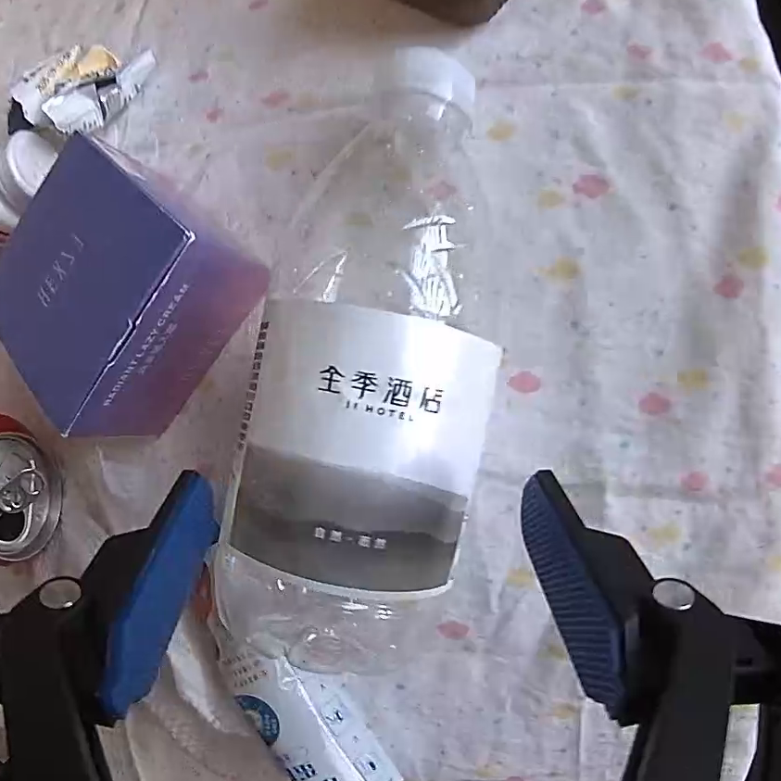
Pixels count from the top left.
- Would someone who claims the purple box at (117, 296) lies right of the image centre be mistaken?
= yes
- Compared with panning left, does panning the camera right carry more or less chance of the purple box at (117, 296) blocking the middle of the view?
= less
